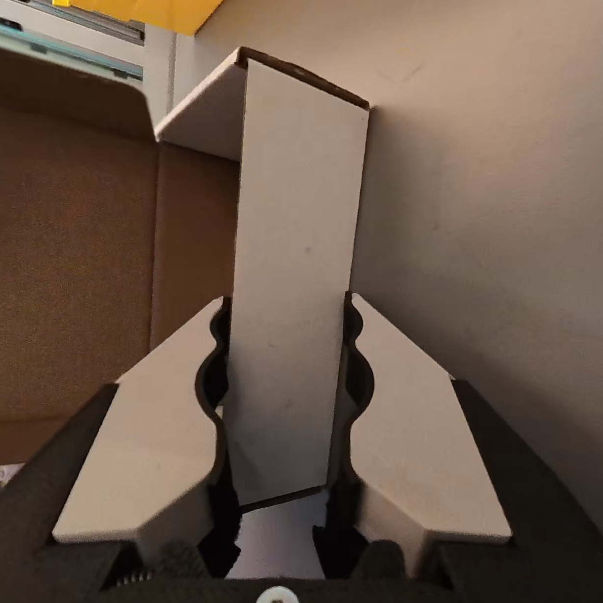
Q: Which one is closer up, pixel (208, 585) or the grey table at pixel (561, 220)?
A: In the comparison between pixel (208, 585) and the grey table at pixel (561, 220), the closer to the camera is pixel (208, 585).
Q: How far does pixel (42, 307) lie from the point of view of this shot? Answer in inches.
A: Pixel (42, 307) has a depth from the camera of 7.4 inches.
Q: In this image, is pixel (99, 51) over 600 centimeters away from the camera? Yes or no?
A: no
